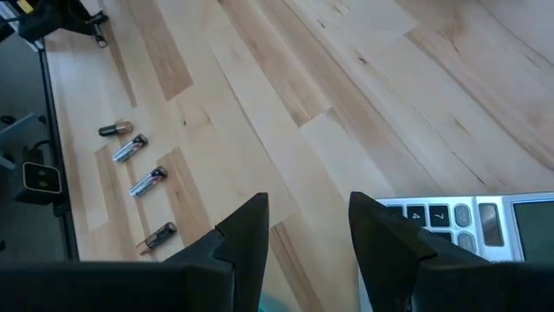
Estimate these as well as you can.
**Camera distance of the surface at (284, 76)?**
about 341 millimetres

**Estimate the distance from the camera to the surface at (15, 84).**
about 516 millimetres

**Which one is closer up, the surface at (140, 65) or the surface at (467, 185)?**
the surface at (467, 185)

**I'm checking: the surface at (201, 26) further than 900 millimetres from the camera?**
no

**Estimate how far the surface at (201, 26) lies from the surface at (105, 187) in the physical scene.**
about 266 millimetres

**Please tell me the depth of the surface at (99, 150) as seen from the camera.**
about 398 millimetres

